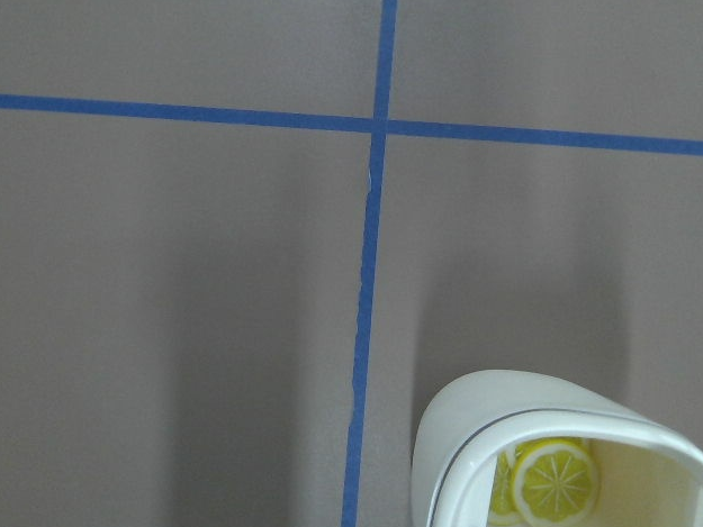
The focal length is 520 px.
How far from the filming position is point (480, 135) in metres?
0.356

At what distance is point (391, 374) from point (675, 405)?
194 millimetres

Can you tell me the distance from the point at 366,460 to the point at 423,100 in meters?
0.251

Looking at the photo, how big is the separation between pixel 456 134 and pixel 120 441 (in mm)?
316

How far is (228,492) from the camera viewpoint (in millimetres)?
362

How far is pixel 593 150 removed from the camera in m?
0.354

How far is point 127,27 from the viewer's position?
36.4cm

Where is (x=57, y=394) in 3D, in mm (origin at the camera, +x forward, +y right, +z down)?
(365, -206, 92)

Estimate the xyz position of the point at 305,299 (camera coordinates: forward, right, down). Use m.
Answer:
(0.360, -0.032, 0.025)

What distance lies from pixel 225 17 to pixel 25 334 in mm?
263

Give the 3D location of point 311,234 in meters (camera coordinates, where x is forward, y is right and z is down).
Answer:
(0.360, -0.028, -0.020)

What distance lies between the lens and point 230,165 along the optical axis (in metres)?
0.362

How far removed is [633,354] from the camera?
0.353 meters

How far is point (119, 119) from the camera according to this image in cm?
36.4

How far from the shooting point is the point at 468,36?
357 millimetres

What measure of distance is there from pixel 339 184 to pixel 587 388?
21.9 centimetres

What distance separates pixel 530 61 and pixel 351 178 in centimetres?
14.6

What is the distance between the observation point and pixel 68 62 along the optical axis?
1.200 feet
